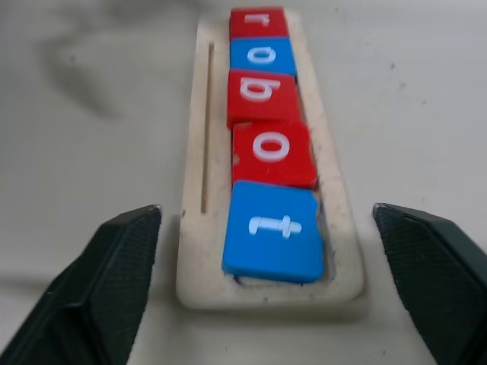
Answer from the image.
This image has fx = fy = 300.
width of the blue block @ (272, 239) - 3 centimeters
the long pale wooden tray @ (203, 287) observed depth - 10 centimeters
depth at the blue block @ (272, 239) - 9 centimeters
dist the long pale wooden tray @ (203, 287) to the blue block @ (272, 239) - 3 centimeters
